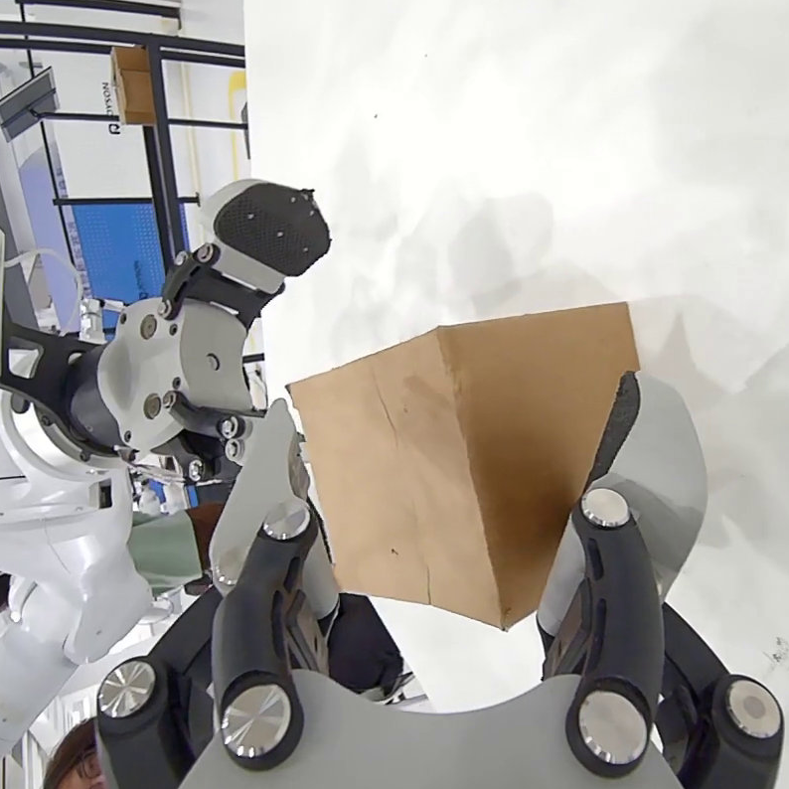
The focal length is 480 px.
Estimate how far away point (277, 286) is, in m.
0.241
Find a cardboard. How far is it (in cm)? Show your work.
Position in the image: (454, 448)
Opposite edges: (456, 326), (500, 627)
Size in pixels = sqrt((500 - 456)^2 + (627 - 326)^2) = 304 px
Actual size ≈ 7.9 cm
Distance = focal length * actual size / size in pixels = 480 * 7.9 / 304 = 12.5 cm
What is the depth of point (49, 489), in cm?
25.9
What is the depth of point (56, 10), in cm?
261.4
